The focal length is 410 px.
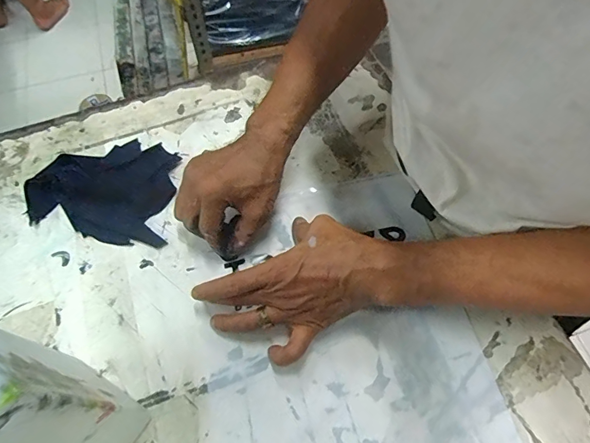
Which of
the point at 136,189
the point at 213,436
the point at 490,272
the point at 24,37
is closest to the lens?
the point at 490,272

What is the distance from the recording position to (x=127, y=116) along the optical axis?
522 millimetres

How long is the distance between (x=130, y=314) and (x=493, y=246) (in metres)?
0.331

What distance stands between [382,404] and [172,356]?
0.196 meters

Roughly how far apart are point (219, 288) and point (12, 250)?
0.241 metres

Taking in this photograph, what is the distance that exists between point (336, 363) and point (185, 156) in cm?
29.0

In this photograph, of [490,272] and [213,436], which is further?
[213,436]

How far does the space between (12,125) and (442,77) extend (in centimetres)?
170.7

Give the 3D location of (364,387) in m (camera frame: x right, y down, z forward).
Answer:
(0.063, 0.148, 0.365)

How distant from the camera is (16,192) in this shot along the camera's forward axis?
0.470 meters

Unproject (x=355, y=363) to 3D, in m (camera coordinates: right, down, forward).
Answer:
(0.056, 0.130, 0.374)

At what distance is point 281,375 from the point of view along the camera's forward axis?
0.372 m

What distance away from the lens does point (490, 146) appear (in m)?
0.270

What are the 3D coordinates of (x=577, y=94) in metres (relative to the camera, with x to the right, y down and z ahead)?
(0.135, -0.061, 0.194)

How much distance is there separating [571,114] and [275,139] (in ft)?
0.800

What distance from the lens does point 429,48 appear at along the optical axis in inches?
10.47

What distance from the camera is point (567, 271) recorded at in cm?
27.6

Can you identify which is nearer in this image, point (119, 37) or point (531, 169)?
point (531, 169)

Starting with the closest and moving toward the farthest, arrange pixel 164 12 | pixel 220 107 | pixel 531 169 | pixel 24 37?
pixel 531 169 → pixel 220 107 → pixel 164 12 → pixel 24 37

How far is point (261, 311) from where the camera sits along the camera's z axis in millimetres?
365

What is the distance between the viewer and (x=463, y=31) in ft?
0.752

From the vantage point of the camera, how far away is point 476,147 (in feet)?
0.925

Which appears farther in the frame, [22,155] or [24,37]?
[24,37]
